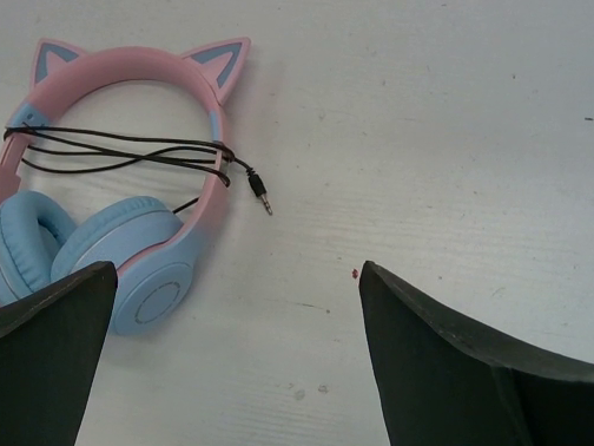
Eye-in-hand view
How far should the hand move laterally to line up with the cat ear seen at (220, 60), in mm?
Left by 19 millimetres.
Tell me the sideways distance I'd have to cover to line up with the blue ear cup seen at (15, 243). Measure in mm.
Left by 133 millimetres.
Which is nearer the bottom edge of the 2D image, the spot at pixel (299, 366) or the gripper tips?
The spot at pixel (299, 366).
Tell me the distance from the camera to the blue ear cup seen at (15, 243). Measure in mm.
265 millimetres.
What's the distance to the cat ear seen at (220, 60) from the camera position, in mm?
316 millimetres.
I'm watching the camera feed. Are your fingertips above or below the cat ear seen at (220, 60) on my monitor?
Below.
